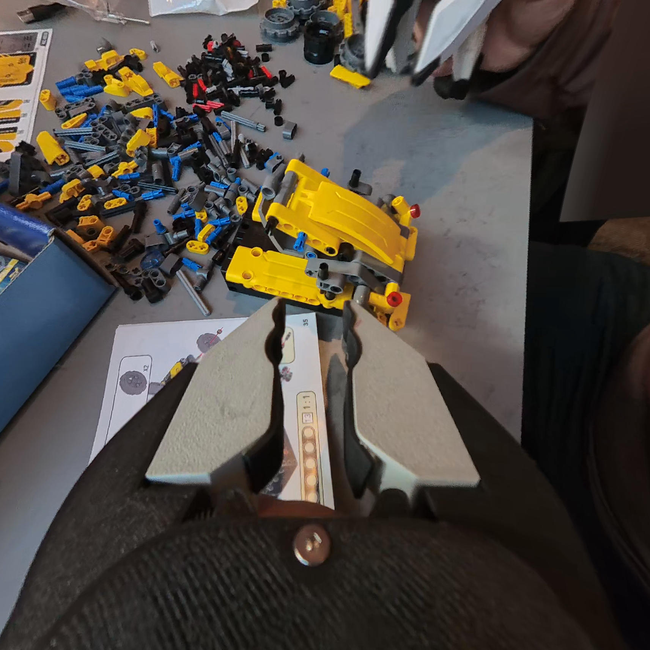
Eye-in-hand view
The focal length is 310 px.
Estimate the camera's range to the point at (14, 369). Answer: Roughly 6.0 inches.
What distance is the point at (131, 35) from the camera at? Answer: 12.3 inches from the camera.
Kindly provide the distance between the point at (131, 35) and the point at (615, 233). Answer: Best guess: 59.0 inches.
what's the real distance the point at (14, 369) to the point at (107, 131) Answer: roughly 8.1 inches
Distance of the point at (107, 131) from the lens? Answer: About 9.8 inches.
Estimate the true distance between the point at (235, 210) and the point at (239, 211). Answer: approx 0.2 inches
